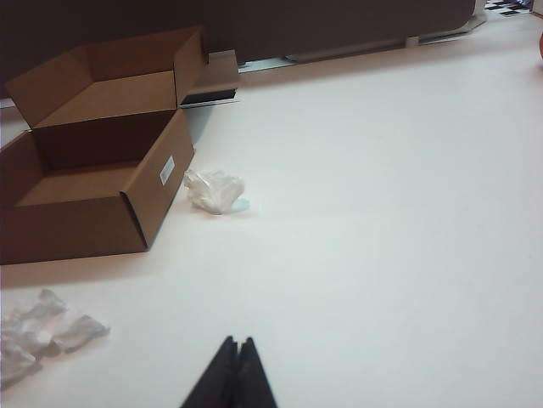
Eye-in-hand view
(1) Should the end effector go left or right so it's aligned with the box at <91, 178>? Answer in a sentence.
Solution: To grasp the box at <91, 178>, the jaws have to slide left.
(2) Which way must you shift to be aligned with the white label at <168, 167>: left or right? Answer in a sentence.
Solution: From the hand's current position, the white label at <168, 167> is to the left.
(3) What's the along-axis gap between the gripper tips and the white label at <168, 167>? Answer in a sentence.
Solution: Measured along the approach axis, the fingertips are short of the white label at <168, 167> by 29.8 cm.
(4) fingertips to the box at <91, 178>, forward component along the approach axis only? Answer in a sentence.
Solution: Looking down the gripper's axis, the fingertips are behind the box at <91, 178> by 35.3 cm.
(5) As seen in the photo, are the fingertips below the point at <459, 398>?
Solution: No.
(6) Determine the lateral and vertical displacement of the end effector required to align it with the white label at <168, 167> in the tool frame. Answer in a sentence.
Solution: The alignment correction needed for the white label at <168, 167> in the end effector's frame is 11.0 cm to the left and 9.8 cm down.
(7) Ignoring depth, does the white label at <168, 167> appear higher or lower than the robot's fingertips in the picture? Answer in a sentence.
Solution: In the picture, the white label at <168, 167> appears higher than the robot's fingertips.
